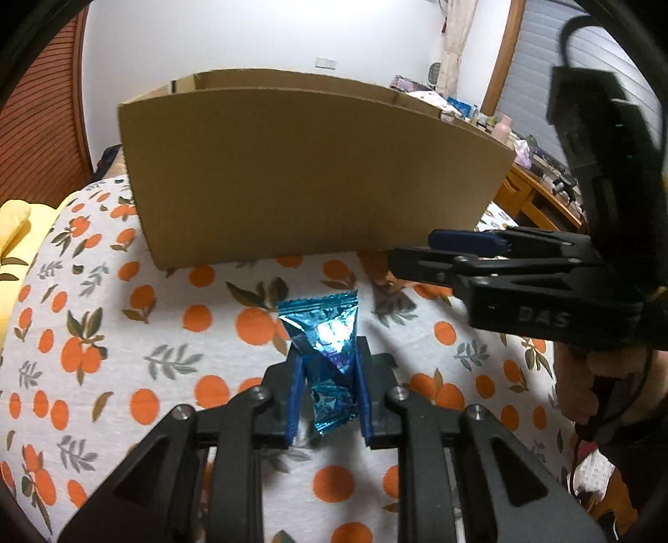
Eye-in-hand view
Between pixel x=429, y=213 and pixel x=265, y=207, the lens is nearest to pixel x=265, y=207.
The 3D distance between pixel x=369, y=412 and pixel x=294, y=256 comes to fourteen centimetres.
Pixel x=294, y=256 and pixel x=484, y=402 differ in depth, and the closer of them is pixel x=484, y=402.
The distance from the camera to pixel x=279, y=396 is eight centimetres.
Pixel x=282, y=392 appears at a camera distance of eight centimetres.
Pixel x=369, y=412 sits seven centimetres from the camera.
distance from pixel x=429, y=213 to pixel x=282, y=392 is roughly nineteen centimetres
